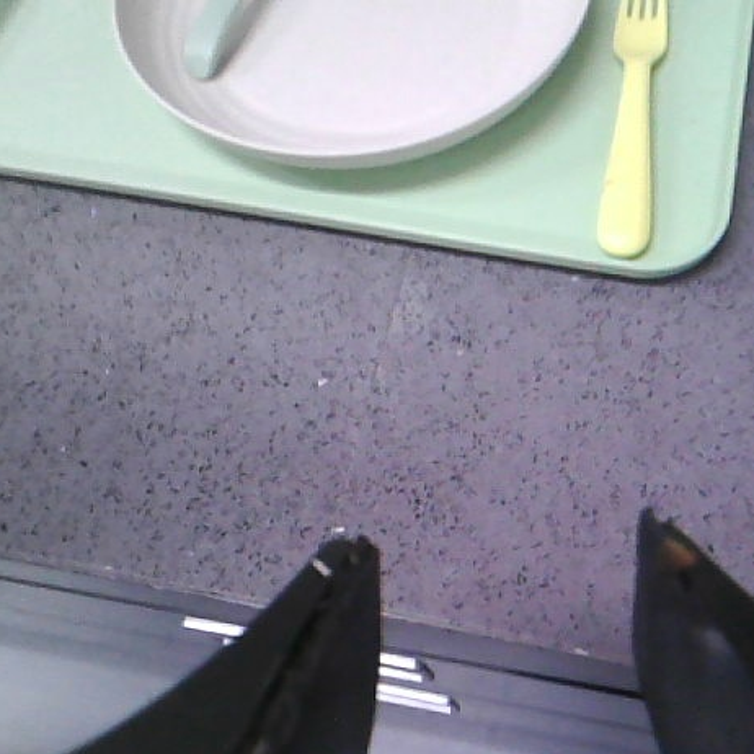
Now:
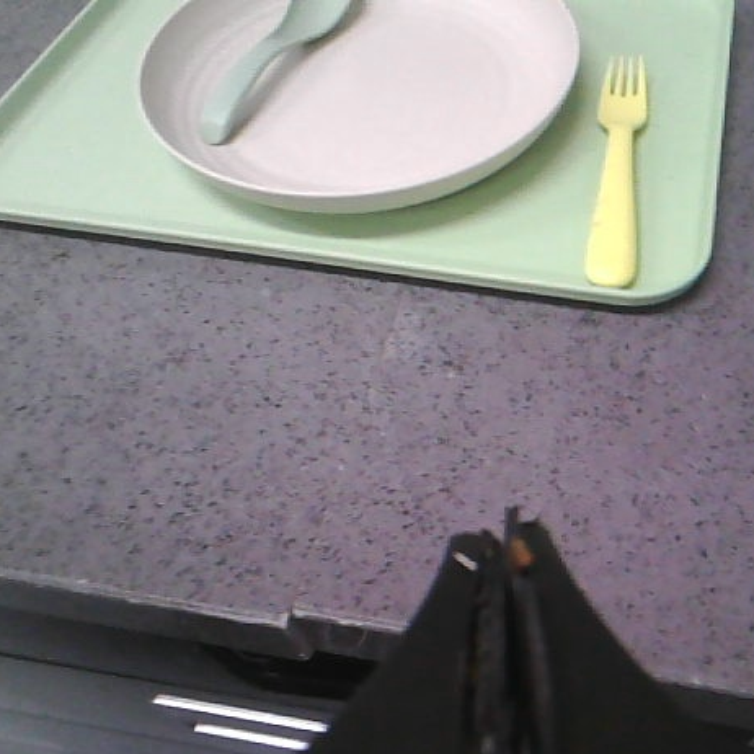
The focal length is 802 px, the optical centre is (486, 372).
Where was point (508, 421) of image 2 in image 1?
[518, 404]
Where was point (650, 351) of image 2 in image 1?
[662, 327]
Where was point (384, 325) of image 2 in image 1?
[390, 295]
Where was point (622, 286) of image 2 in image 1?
[635, 255]
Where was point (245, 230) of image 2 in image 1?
[242, 185]
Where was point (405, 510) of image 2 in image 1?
[417, 498]
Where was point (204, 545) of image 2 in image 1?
[223, 533]
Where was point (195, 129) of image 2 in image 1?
[179, 61]
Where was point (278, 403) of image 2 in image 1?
[286, 382]
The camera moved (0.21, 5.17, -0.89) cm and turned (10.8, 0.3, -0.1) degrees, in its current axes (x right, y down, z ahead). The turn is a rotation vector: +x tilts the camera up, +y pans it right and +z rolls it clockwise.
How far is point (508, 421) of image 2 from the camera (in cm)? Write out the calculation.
Same point in image 1: (518, 404)
Lens distortion: small
Corrected for the turn = (518, 404) rotated by (-10.8, -0.3, 0.1) degrees = (514, 558)
Disparity in y = 558 − 421 = 137 px
Pixels from centre = 558 − 372 = 186 px
Depth = (focal length × move down − pixels from centre × move ahead) ÷ disparity = (802 × 5.17 − 186 × (-0.89)) ÷ 137 = (4146.34 − (-165.54)) ÷ 137 = 4311.88 ÷ 137 = 31.5 cm
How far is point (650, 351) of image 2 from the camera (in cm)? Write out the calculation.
Same point in image 1: (662, 327)
Lens distortion: small
Corrected for the turn = (662, 327) rotated by (-10.8, -0.3, 0.1) degrees = (659, 479)
Disparity in y = 479 − 351 = 128 px
Pixels from centre = 479 − 372 = 107 px
Depth = (focal length × move down − pixels from centre × move ahead) ÷ disparity = (802 × 5.17 − 107 × (-0.89)) ÷ 128 = (4146.34 − (-95.23)) ÷ 128 = 4241.57 ÷ 128 = 33.1 cm
